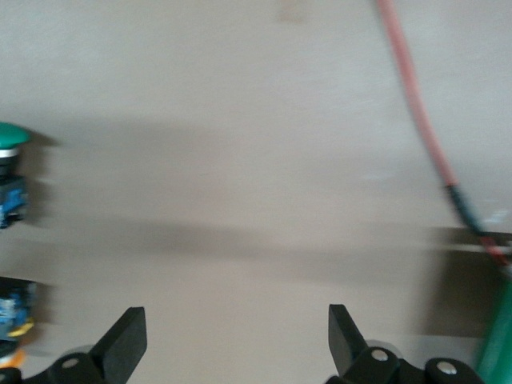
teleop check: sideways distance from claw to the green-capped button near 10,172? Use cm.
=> 17.7 centimeters to the left
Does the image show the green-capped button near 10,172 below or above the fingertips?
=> above
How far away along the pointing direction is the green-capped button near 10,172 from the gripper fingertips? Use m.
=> 0.075 meters
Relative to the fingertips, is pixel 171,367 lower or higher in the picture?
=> lower
